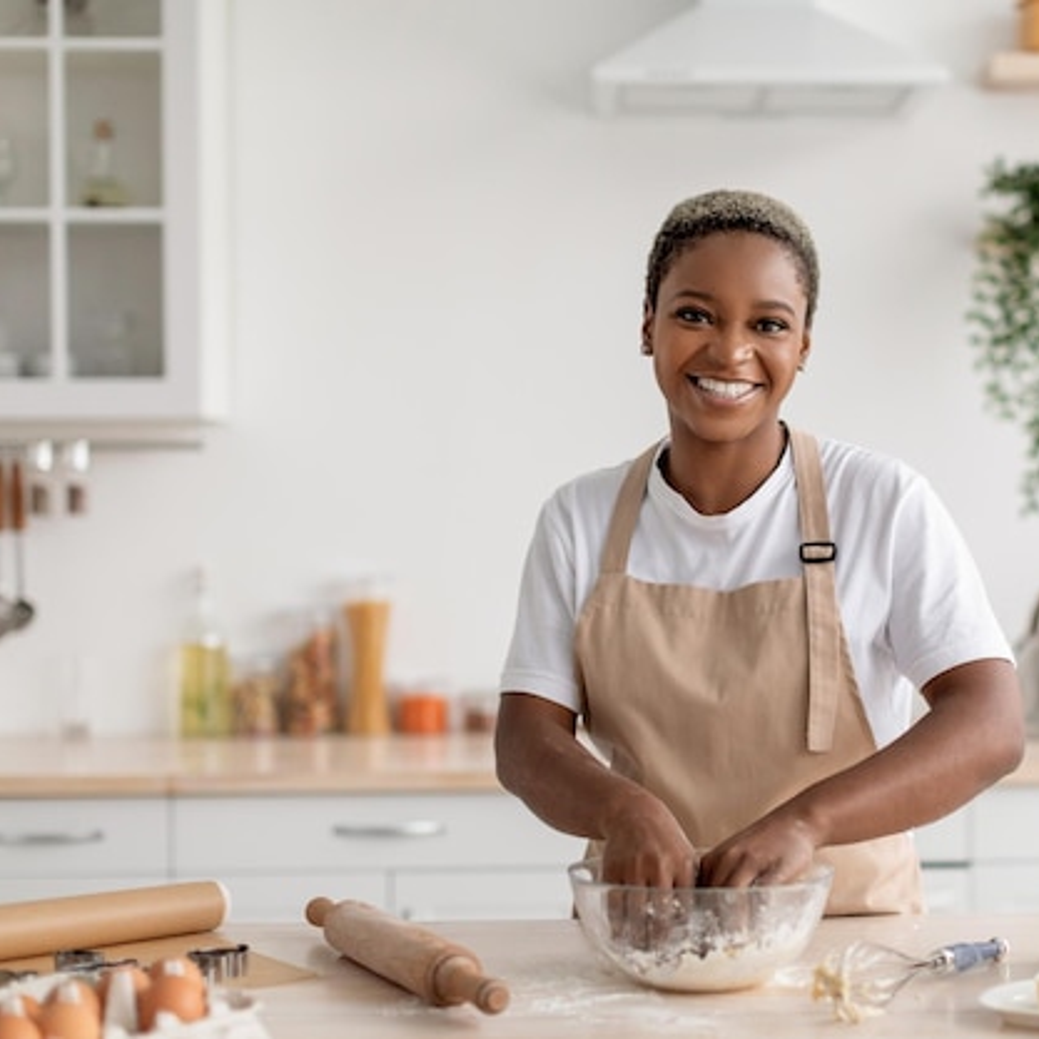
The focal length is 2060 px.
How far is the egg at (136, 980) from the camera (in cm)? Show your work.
Edges: (96, 984), (150, 978)
Actual size across the line of sight ≈ 4.0 cm
Size in pixels = √((150 - 96)² + (984 - 978)²) = 54 px
Depth = focal length × actual size / size in pixels = 2060 × 4.0 / 54 = 152.6 cm
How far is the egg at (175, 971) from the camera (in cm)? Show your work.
Edges: (148, 970), (203, 975)
Actual size across the line of sight ≈ 4.0 cm
Size in pixels = √((203 - 148)² + (975 - 970)²) = 55 px
Depth = focal length × actual size / size in pixels = 2060 × 4.0 / 55 = 149.8 cm
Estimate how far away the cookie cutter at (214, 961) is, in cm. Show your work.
Edges: (186, 956), (249, 949)
Actual size across the line of sight ≈ 5.5 cm
Size in pixels = √((249 - 186)² + (956 - 949)²) = 63 px
Depth = focal length × actual size / size in pixels = 2060 × 5.5 / 63 = 179.8 cm
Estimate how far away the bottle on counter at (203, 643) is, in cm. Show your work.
Edges: (200, 568), (203, 736)
Actual size across the line of sight ≈ 31.5 cm
Size in pixels = √((203 - 200)² + (736 - 568)²) = 168 px
Depth = focal length × actual size / size in pixels = 2060 × 31.5 / 168 = 386.2 cm
